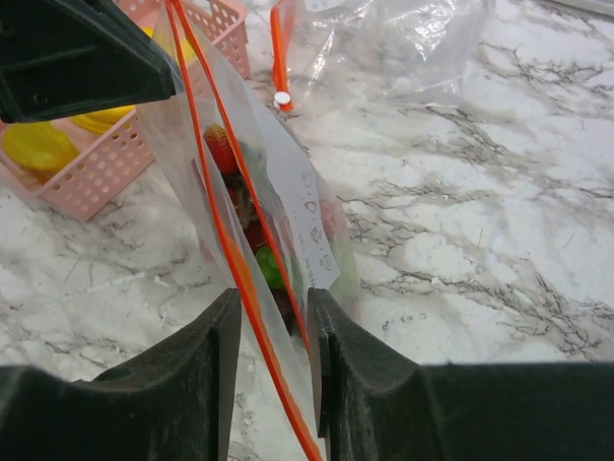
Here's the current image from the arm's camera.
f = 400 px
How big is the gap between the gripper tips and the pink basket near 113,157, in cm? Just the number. 32.8
